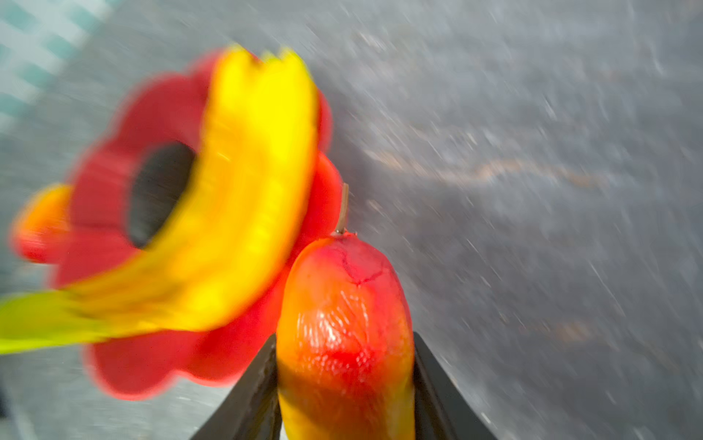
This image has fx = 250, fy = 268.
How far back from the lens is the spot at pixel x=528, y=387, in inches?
6.1 in
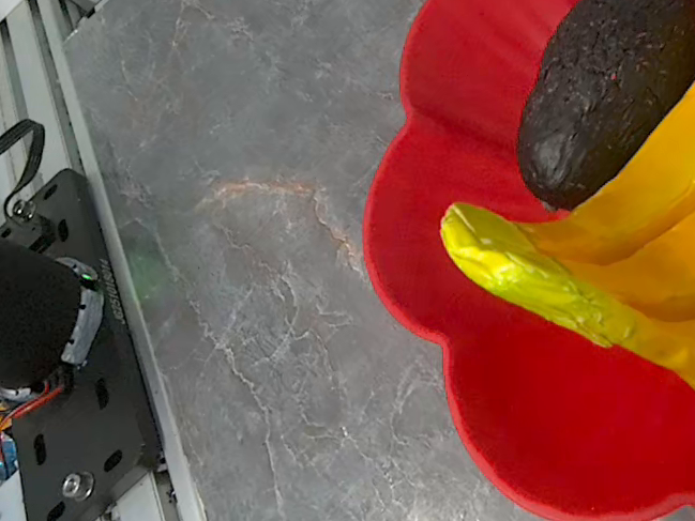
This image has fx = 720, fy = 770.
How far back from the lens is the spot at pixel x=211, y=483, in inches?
13.2 in
